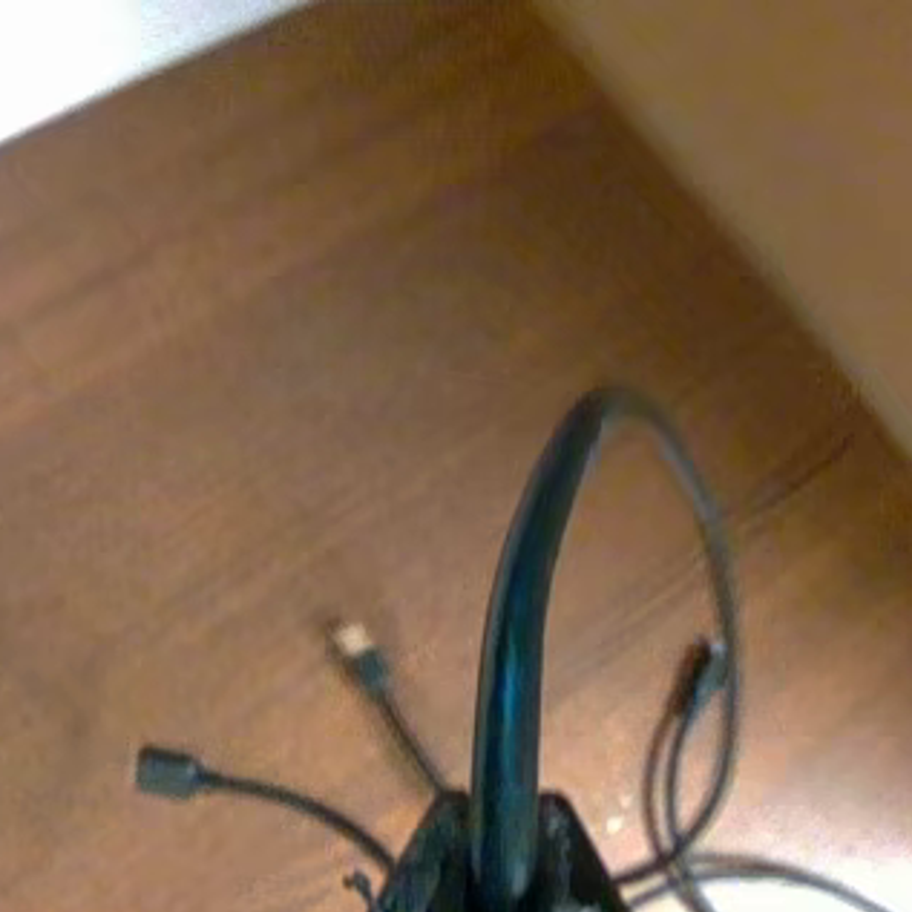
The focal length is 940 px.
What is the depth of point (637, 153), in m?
0.579
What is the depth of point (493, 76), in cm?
57.6
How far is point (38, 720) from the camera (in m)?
0.431
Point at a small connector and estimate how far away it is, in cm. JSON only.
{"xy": [168, 775], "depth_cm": 43.4}
